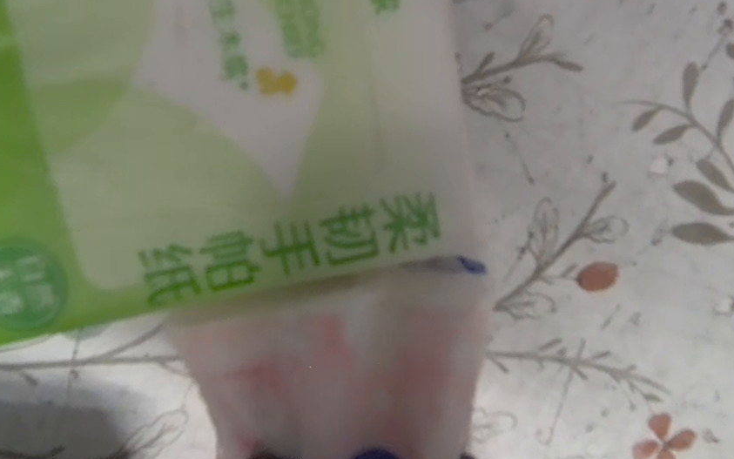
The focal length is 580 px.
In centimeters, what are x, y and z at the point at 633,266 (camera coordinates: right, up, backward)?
(5.1, -0.6, -11.6)

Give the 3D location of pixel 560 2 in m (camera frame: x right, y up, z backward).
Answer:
(0.034, 0.037, -0.100)

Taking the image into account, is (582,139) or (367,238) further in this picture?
(582,139)

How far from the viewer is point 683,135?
10.9 centimetres

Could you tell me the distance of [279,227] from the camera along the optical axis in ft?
0.25

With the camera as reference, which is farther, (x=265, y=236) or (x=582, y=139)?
(x=582, y=139)

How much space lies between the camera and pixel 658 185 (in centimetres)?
11.2

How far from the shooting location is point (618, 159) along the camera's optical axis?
0.359 feet

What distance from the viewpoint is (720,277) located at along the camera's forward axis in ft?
0.39

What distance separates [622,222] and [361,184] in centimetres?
6.1

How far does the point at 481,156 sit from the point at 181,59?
0.189 feet

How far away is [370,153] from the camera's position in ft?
0.25

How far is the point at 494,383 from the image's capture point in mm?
121

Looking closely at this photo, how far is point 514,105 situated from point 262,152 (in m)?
0.05

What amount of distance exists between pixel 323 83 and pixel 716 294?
92mm

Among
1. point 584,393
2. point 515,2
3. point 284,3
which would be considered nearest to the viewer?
point 284,3

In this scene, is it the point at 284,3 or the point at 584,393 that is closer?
the point at 284,3

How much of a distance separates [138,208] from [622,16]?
0.281 ft

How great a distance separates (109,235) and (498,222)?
6.8 cm

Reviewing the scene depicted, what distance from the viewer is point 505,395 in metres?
0.12

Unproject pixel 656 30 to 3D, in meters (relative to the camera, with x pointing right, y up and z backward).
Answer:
(0.052, 0.034, -0.103)

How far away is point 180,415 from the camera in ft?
0.39

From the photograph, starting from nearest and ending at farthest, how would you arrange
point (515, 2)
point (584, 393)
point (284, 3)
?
point (284, 3)
point (515, 2)
point (584, 393)
